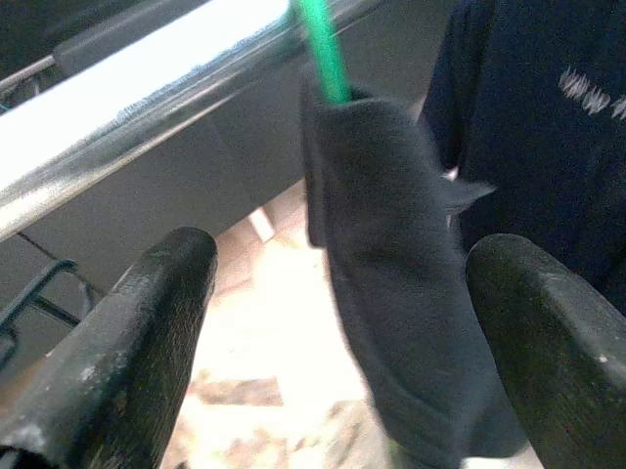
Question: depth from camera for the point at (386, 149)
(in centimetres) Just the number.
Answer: 9.1

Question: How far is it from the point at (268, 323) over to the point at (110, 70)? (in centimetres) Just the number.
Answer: 85.5

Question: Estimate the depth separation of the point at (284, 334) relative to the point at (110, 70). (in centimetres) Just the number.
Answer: 79.6

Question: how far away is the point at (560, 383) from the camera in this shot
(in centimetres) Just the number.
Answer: 6.4

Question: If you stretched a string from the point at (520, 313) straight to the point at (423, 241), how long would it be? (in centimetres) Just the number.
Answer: 3.0

